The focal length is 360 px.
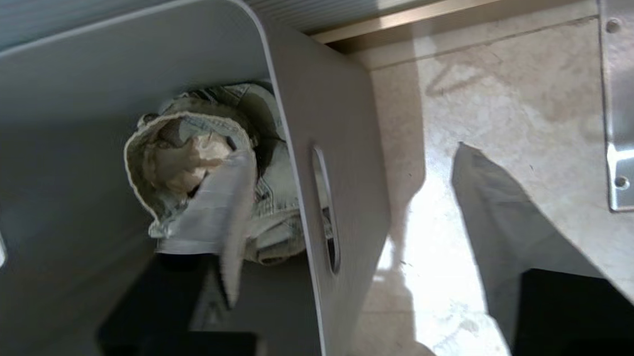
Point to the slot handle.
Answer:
(325, 210)

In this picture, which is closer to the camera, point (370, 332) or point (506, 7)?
point (506, 7)

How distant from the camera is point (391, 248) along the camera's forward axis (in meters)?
0.500

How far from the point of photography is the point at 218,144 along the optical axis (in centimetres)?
49.7

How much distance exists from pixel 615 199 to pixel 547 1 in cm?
23.1

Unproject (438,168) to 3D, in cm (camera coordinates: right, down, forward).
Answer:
(15.5, -1.1, 45.4)

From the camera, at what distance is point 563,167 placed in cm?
40.3

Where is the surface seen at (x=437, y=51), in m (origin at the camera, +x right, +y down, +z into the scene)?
(0.144, -0.152, 0.424)

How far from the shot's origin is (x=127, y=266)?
47.7 centimetres

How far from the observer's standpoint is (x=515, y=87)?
404 mm

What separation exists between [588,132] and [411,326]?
33.8 centimetres

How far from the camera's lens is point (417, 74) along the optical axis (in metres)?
0.438

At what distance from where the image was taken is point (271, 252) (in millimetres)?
442

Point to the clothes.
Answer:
(184,153)

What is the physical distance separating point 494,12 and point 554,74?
0.341 ft

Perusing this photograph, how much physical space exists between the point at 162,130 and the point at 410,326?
43.6cm

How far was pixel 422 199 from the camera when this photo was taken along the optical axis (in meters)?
0.468
